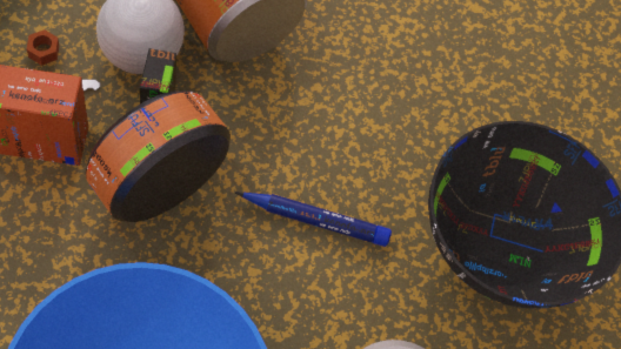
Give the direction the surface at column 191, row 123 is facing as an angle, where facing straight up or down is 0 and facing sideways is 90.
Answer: 22°
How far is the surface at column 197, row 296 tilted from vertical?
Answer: 21°
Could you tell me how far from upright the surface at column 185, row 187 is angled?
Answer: 0°
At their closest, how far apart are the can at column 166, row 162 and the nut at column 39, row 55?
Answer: 4 inches
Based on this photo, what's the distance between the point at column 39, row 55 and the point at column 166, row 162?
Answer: 6 inches
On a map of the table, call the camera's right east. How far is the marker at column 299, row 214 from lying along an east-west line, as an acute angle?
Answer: 15°
